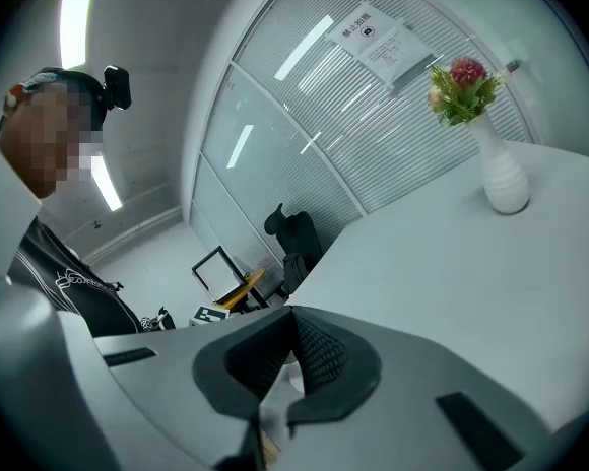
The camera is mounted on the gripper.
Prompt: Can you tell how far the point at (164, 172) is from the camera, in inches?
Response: 109.4 inches.

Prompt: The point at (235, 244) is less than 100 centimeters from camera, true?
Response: No.

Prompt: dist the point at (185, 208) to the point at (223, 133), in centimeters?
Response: 248.1 centimeters.

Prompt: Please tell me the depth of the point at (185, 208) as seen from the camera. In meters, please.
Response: 3.025 meters.

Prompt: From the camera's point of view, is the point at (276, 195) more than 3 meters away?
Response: No.

